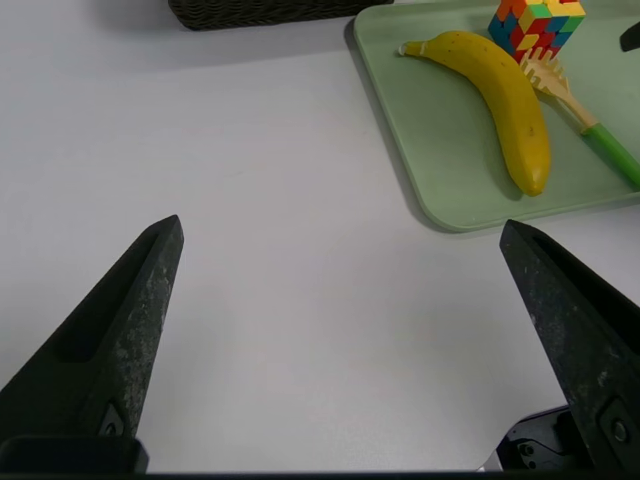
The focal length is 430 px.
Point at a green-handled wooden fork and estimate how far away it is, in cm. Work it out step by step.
Location: (541, 69)
Opposite edges: (529, 52), (633, 183)
Size in pixels = √((633 - 529)² + (183 - 52)²) = 167 px
True size ≈ 16.5 cm
Distance = focal length × true size / size in pixels = 430 × 16.5 / 167 = 42.5 cm
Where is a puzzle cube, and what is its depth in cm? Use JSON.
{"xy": [533, 24], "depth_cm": 40.1}
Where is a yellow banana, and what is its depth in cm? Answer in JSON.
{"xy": [461, 51], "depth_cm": 40.7}
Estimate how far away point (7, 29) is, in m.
0.413
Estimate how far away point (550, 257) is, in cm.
10.7
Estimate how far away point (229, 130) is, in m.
0.383
